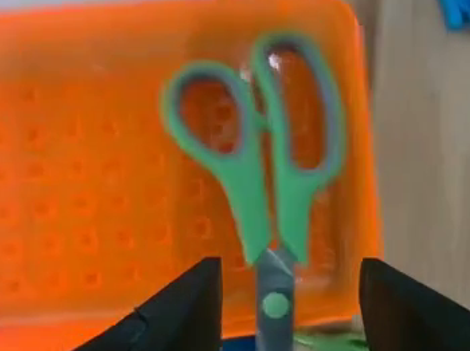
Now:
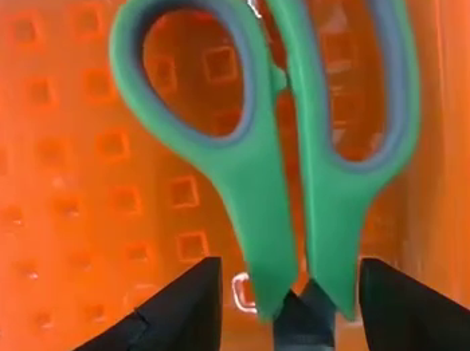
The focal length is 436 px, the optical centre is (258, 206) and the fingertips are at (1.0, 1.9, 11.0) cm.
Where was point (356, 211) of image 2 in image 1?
[307, 198]
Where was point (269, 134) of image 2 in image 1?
[254, 153]
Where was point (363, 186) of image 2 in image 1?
[311, 183]
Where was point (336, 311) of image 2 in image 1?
[291, 263]
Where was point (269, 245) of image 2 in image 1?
[252, 217]
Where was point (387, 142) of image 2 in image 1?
[325, 158]
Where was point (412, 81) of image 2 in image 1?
[338, 124]
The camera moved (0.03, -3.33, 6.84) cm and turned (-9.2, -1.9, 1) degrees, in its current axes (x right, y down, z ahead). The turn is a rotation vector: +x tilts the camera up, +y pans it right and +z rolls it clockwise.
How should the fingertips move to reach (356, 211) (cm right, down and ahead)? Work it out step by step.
In image 1: (307, 198)
Lens distortion: small
With the camera's turn undone = (307, 198) rotated by (9.2, 1.9, -1) degrees = (322, 126)
Parallax in y = 126 - 211 = -85 px
Pixels from centre = 126 - 206 = -80 px
Depth = (focal length * move down - pixels from centre * move ahead) / parallax = (436 * (-3.33) - (-80) * 6.84) / (-85) = (-1451.88 - (-547.2)) / (-85) = -904.68 / (-85) = 10.6 cm
Right of the camera = (x - centre x) * depth / focal length = (356 - 258) * 10.6 / 436 = 2.4 cm
Down from the camera = (y - centre y) * depth / focal length = (211 - 206) * 10.6 / 436 = 0.1 cm
Offset = (right, down, depth) - fingertips = (2.4, 0.1, 10.6) - (1.0, 1.9, 11.0) = (1.4, -1.8, -0.4) cm
Would the fingertips close on that exact spot? maybe
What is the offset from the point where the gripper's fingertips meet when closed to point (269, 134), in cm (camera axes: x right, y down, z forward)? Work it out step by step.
In image 1: (254, 153)
Lens distortion: small
With the camera's turn undone = (254, 153) rotated by (9.2, 1.9, -1) degrees = (267, 80)
Parallax in y = 80 - 134 = -54 px
Pixels from centre = 80 - 206 = -126 px
Depth = (focal length * move down - pixels from centre * move ahead) / parallax = (436 * (-3.33) - (-126) * 6.84) / (-54) = (-1451.88 - (-861.84)) / (-54) = -590.04 / (-54) = 10.9 cm
Right of the camera = (x - centre x) * depth / focal length = (269 - 258) * 10.9 / 436 = 0.3 cm
Down from the camera = (y - centre y) * depth / focal length = (134 - 206) * 10.9 / 436 = -1.8 cm
Offset = (right, down, depth) - fingertips = (0.3, -1.8, 10.9) - (1.0, 1.9, 11.0) = (-0.7, -3.7, -0.1) cm
Would the fingertips close on that exact spot? no
